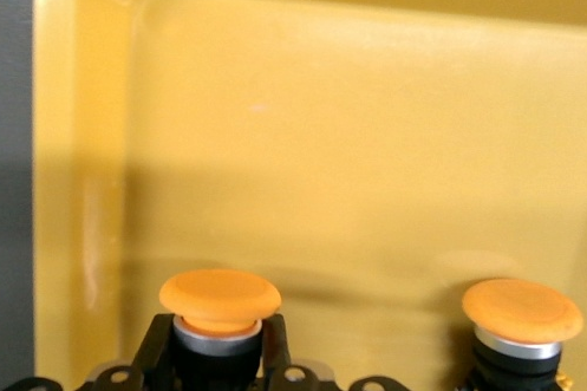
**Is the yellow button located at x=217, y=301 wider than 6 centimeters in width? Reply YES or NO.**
NO

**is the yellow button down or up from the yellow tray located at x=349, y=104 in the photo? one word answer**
down

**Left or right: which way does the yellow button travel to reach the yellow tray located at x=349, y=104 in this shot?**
right

